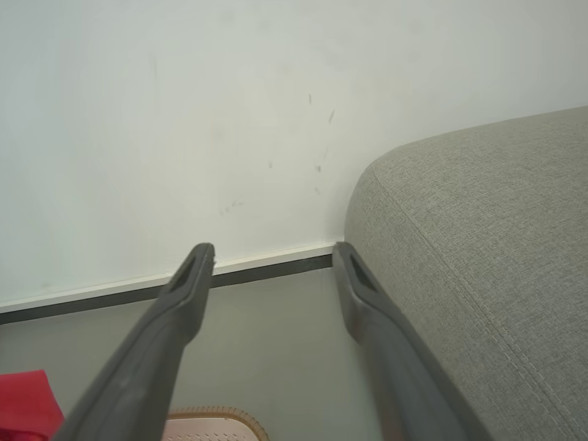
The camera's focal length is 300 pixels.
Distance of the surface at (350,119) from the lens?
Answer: 531 mm
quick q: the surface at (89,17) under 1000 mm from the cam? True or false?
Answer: true
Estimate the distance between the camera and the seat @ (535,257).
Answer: 212 mm
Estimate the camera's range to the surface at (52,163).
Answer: 519 mm
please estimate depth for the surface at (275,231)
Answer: 641 mm
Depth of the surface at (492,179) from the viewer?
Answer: 289 mm
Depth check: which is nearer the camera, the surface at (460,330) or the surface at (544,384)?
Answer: the surface at (544,384)
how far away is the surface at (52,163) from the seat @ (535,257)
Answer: 699 mm
